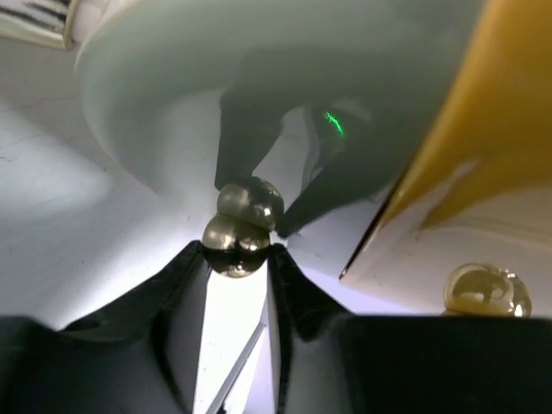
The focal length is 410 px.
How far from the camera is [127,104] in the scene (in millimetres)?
101

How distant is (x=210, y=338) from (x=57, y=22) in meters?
0.322

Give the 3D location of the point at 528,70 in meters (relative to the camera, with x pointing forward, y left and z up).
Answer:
(0.061, -0.037, 0.020)

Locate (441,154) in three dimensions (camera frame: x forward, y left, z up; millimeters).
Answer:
(80, -32, 10)

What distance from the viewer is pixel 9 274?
116 mm

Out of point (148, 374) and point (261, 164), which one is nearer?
point (148, 374)

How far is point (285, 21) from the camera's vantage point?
0.069 meters

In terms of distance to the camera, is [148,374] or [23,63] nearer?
[148,374]

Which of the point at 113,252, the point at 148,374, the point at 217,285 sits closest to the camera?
the point at 148,374

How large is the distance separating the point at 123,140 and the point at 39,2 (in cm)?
4.0

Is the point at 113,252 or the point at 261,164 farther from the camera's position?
the point at 113,252

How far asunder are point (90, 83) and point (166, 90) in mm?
24

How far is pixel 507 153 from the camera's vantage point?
74mm

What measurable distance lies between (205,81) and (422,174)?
5.0 centimetres

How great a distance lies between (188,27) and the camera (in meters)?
0.076

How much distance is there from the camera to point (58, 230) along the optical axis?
0.431 feet

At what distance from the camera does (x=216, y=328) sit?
385 millimetres

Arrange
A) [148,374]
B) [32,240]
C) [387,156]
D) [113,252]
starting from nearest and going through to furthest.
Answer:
1. [148,374]
2. [387,156]
3. [32,240]
4. [113,252]

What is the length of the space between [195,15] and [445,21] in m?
0.043

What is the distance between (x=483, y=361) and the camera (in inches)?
1.31

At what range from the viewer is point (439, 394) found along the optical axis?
31 mm

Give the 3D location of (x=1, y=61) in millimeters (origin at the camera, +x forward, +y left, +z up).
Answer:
(92, 66, 35)

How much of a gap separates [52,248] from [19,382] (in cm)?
11.0
